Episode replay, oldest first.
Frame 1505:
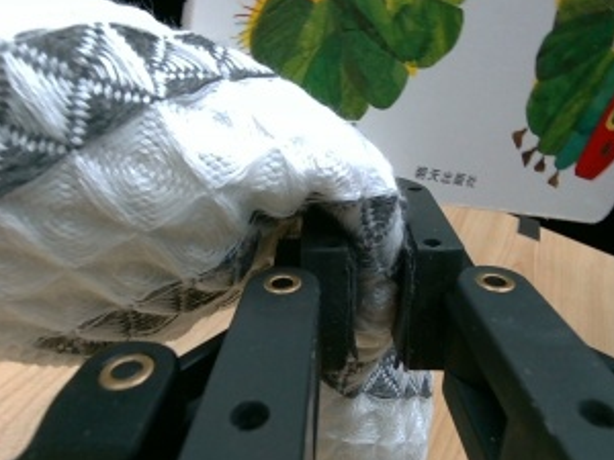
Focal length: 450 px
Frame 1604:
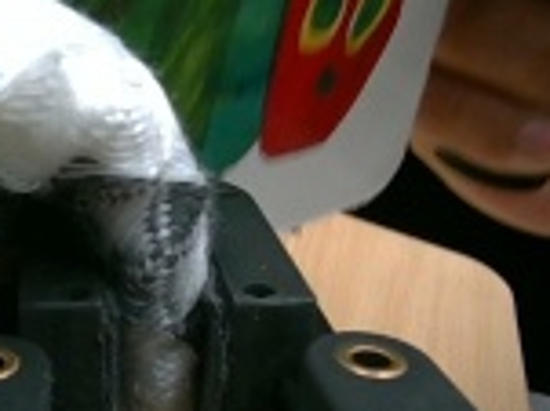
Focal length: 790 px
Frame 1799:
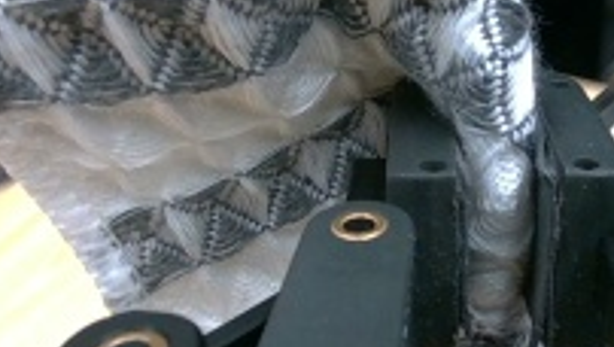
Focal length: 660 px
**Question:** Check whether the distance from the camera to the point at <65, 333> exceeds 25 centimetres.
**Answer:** Yes.

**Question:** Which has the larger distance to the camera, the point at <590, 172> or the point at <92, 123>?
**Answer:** point at <92, 123>

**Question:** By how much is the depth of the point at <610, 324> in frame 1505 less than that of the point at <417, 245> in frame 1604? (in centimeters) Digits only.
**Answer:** 12.9

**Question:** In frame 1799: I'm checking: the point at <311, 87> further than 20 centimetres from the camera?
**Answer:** No.

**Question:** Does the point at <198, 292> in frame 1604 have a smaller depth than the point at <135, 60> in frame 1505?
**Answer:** No.

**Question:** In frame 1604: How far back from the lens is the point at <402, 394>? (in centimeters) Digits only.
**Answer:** 7.4

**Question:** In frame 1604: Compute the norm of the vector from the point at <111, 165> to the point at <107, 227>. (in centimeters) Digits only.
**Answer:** 0.7

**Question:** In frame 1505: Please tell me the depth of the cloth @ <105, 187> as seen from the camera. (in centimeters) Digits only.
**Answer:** 6.5

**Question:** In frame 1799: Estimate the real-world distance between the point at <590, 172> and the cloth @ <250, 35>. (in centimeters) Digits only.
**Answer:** 4.9

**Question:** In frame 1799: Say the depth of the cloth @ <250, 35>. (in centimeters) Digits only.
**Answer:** 9.2

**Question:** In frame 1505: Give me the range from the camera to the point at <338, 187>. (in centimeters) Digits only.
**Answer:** 7.5

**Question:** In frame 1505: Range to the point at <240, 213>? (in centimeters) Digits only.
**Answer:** 7.4

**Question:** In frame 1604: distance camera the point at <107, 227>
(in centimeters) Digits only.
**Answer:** 8.1

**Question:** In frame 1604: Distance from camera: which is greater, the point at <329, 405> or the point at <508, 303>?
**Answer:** point at <508, 303>

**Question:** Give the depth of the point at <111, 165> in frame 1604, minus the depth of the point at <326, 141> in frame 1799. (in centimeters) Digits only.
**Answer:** -2.7

